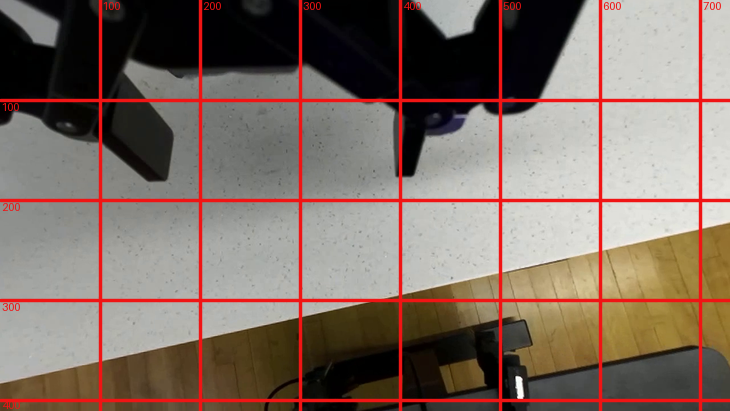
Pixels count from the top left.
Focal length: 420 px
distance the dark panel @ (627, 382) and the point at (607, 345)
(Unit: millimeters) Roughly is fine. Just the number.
731
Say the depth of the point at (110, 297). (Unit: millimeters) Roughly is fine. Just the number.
459
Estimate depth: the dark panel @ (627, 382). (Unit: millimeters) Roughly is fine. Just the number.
523
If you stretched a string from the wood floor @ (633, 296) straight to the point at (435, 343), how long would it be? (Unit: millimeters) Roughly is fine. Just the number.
567
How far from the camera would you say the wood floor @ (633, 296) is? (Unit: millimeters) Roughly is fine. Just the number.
1166
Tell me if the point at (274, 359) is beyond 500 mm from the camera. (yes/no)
yes
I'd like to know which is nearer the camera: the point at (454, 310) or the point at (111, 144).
point at (111, 144)
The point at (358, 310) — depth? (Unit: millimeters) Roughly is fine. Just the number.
1194
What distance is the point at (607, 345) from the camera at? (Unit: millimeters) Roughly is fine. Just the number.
1148
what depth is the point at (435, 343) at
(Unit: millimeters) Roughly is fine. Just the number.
1167
